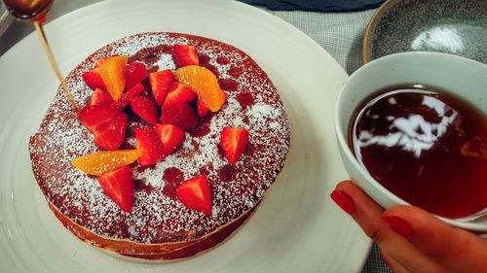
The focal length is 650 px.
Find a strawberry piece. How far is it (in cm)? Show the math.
Pixel: (104, 124)
Edge pixels: (85, 107), (122, 142)
Size in pixels = sqrt((122 - 85)^2 + (142 - 107)^2) = 51 px
Physical size: about 3.3 cm
Distance from the camera = focal length * physical size / size in pixels = 650 * 3.3 / 51 = 42.1 cm
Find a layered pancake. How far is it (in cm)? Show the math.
Pixel: (185, 163)
Edge pixels: (49, 202), (282, 109)
Size in pixels = sqrt((282 - 49)^2 + (202 - 109)^2) = 251 px
Physical size: about 16.2 cm
Distance from the camera = focal length * physical size / size in pixels = 650 * 16.2 / 251 = 42.0 cm
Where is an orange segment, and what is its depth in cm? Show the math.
Pixel: (105, 160)
Edge pixels: (74, 166), (139, 154)
Size in pixels = sqrt((139 - 74)^2 + (166 - 154)^2) = 66 px
Physical size: about 4.1 cm
Distance from the camera = focal length * physical size / size in pixels = 650 * 4.1 / 66 = 40.4 cm
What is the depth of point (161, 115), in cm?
42.6
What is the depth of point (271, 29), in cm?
52.0
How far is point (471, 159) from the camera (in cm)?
34.3
